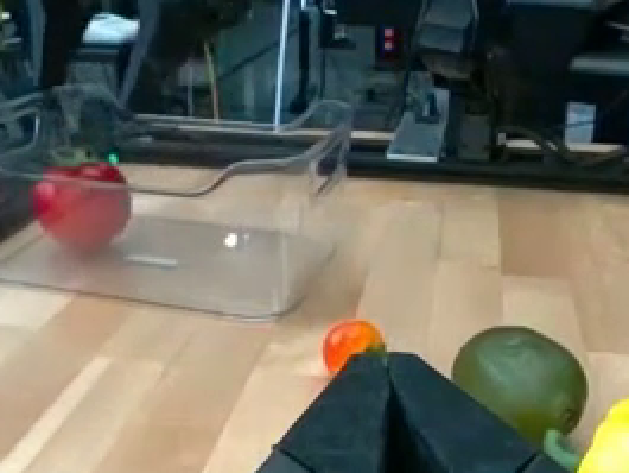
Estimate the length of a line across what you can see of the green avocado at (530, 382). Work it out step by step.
Actual size: about 6.3 cm
Endpoints: (475, 338), (577, 419)
Apparent size = sqrt((577 - 475)^2 + (419 - 338)^2) = 130 px
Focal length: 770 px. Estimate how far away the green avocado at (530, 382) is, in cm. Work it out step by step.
Depth = focal length * actual size / apparent size = 770 * 6.3 / 130 = 37.3 cm
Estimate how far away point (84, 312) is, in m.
0.500
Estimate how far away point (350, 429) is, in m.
0.078
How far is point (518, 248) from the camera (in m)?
0.601
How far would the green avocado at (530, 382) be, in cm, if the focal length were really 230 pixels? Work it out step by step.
Depth = focal length * actual size / apparent size = 230 * 6.3 / 130 = 11.1 cm
